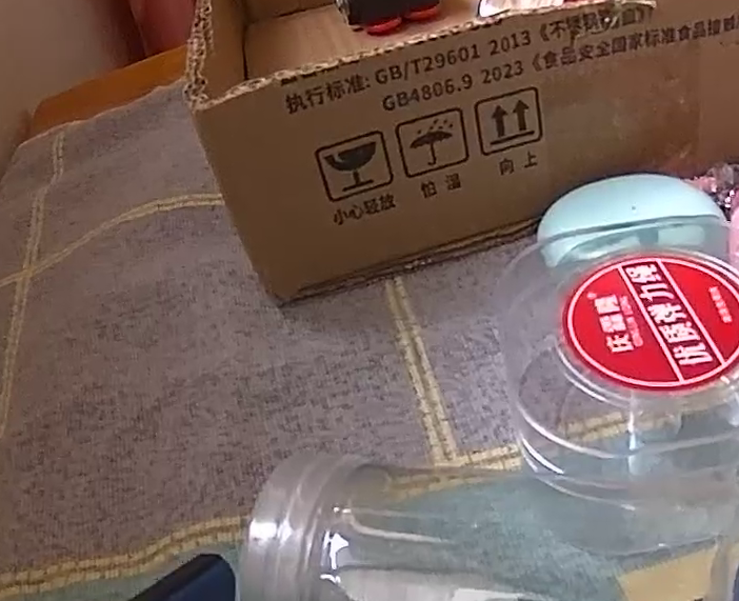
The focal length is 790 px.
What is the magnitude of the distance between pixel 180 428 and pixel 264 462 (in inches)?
1.26

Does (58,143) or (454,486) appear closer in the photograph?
(454,486)

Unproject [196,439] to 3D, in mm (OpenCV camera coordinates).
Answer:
(-51, 40, 225)

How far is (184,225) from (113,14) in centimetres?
53.5

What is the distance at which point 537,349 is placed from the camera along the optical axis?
0.563ft

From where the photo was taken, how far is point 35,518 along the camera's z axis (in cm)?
21.7

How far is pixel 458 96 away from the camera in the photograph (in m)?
0.224

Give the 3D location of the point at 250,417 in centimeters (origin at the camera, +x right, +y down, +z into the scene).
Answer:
(-3.5, 3.3, 22.6)

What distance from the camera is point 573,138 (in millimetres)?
241

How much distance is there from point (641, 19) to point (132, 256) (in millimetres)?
203

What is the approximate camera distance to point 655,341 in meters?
0.164

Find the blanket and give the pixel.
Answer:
[159,345]

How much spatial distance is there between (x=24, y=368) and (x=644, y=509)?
22.0 cm

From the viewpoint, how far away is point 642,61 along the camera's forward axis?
0.227 metres

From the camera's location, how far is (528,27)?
213 mm

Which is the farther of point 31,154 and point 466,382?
point 31,154

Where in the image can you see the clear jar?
(391, 598)

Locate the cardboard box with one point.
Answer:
(548, 114)

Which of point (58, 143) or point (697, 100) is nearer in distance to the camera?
point (697, 100)

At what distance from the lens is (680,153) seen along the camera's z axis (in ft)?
0.829
